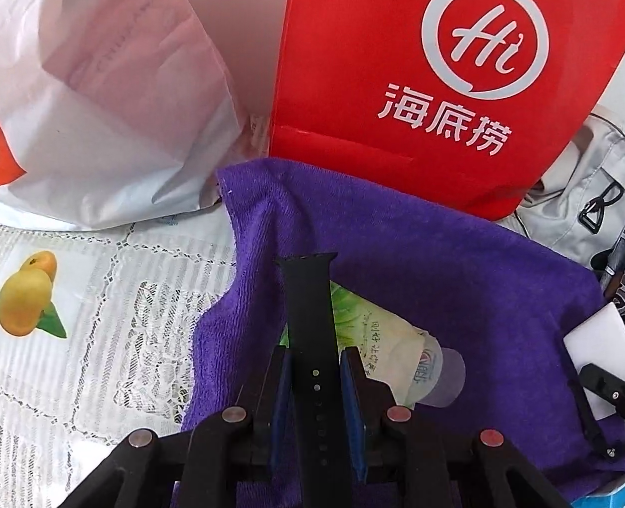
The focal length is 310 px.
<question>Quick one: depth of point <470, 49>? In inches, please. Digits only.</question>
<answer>5.2</answer>
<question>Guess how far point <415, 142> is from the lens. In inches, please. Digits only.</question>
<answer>7.6</answer>
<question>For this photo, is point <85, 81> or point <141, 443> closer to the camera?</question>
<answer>point <141, 443></answer>
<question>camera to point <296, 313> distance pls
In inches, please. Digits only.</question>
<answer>5.1</answer>
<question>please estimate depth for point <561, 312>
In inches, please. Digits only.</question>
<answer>8.3</answer>
